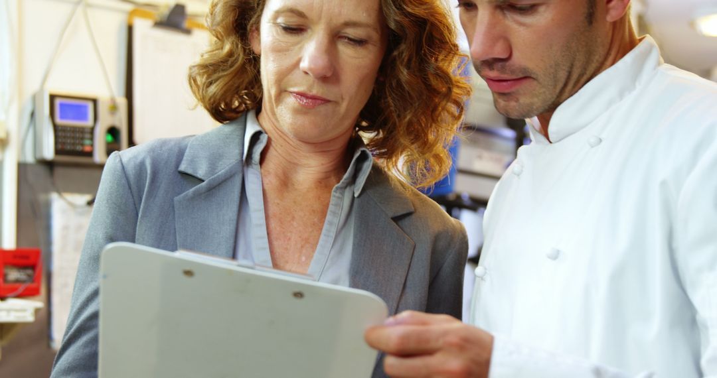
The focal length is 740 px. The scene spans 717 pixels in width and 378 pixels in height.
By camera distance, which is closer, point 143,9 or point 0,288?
point 0,288

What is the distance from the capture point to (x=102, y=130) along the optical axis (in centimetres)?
280

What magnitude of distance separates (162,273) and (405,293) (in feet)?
2.15

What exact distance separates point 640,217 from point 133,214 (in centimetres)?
84

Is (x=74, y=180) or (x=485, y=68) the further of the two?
(x=74, y=180)

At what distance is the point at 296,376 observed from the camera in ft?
3.10

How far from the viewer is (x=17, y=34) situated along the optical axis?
8.77 feet

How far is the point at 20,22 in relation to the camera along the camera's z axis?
106 inches

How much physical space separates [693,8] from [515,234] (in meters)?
4.45

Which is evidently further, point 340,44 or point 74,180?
point 74,180

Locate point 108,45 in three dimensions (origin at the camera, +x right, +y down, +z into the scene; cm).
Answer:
(-97, -56, 287)

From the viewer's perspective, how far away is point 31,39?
272cm

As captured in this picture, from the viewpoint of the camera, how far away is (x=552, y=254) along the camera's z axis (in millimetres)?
1209

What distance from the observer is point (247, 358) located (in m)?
0.94

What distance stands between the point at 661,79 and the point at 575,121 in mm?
152

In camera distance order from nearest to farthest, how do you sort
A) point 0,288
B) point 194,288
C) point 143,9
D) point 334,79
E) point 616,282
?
point 194,288
point 616,282
point 334,79
point 0,288
point 143,9

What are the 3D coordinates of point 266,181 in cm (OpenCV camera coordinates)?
(-18, -2, 146)

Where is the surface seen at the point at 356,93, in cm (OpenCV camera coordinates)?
(0, -19, 145)

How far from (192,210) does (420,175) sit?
63 cm

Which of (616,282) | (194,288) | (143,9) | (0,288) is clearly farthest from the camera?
(143,9)

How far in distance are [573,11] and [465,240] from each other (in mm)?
561

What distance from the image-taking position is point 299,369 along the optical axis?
3.08 ft

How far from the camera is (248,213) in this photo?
1.40 m
